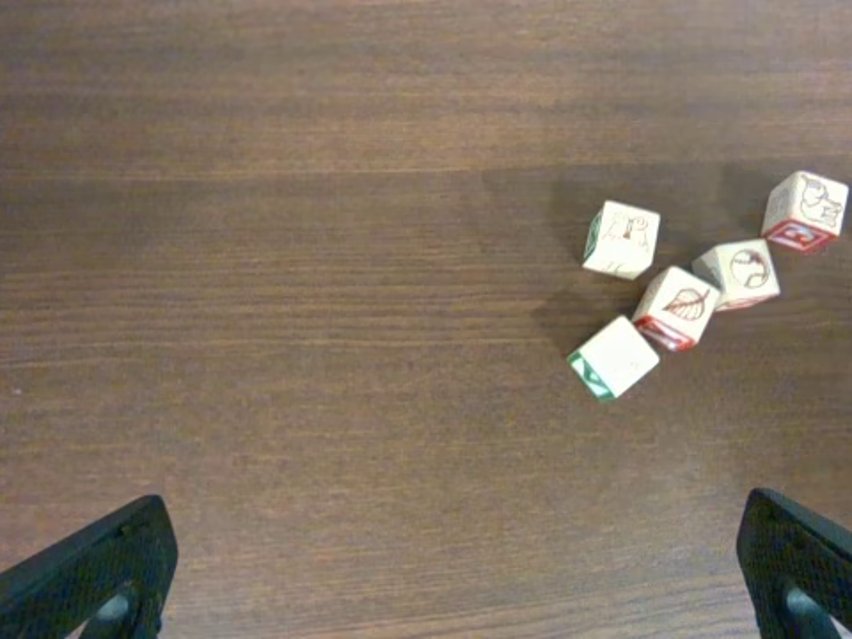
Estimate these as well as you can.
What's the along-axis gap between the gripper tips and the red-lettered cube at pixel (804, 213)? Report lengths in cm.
23 cm.

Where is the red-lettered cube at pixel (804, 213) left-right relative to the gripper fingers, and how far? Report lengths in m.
0.19 m right.

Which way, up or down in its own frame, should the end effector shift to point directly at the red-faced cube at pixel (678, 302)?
Down.

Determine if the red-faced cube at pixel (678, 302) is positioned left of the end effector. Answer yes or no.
No.

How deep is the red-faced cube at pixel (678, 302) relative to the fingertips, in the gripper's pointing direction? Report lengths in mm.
200 mm.

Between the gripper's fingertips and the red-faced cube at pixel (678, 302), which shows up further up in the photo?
The red-faced cube at pixel (678, 302).

